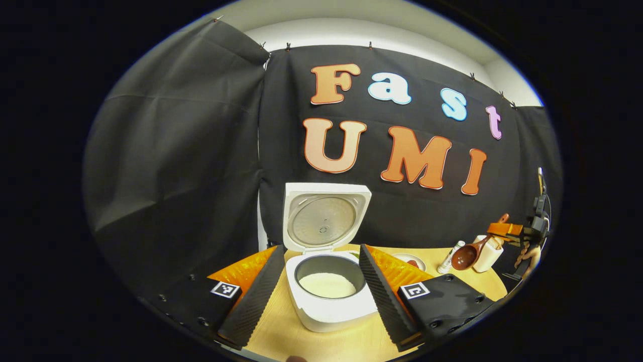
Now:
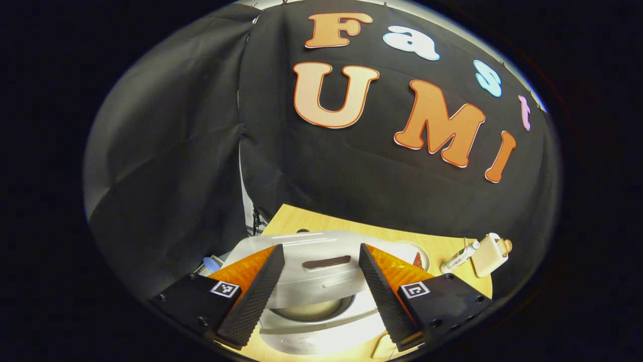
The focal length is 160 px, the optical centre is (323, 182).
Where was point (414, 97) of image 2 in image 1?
[392, 141]
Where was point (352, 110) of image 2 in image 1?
[349, 158]
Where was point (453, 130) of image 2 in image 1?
[425, 161]
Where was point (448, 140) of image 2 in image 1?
[422, 170]
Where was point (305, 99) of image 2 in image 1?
[313, 151]
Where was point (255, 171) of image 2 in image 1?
[271, 209]
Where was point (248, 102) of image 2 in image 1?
[267, 151]
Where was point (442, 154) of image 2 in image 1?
[420, 181]
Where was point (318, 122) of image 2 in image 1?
[324, 169]
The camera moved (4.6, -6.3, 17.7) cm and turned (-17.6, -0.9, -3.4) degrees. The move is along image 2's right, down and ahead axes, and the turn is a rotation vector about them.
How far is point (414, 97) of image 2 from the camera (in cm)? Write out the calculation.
Match in image 1: (392, 141)
Lens distortion: too large to triangulate
Depth by eye ≈ 37.4 cm
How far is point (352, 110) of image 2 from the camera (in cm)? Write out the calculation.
Match in image 1: (349, 158)
Lens distortion: too large to triangulate
Depth by eye ≈ 45.1 cm
